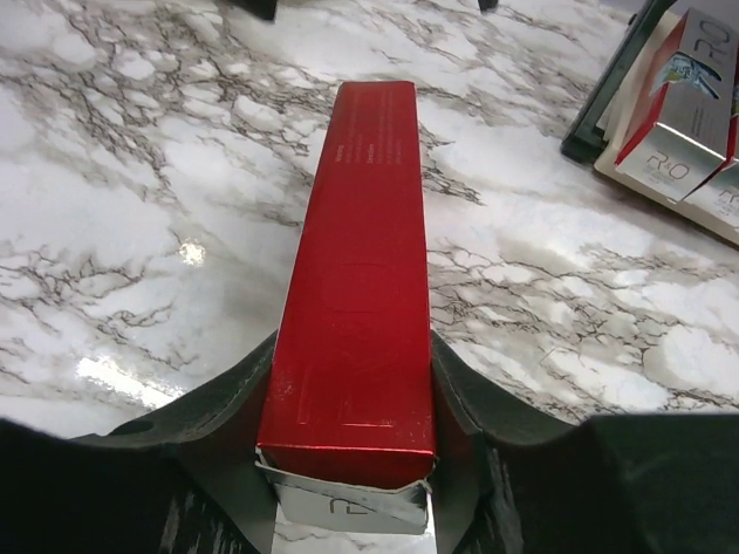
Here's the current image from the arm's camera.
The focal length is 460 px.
- depth excess of point (631, 335) over point (190, 519): 21.6 cm
- real distance point (616, 108) to point (190, 519): 39.4 cm
- nearest pick (point (384, 508), point (625, 248)): Point (384, 508)
- depth of point (286, 273): 26.1 cm
- viewer distance to point (616, 108): 35.1 cm
- measured depth of point (647, 228): 33.0 cm
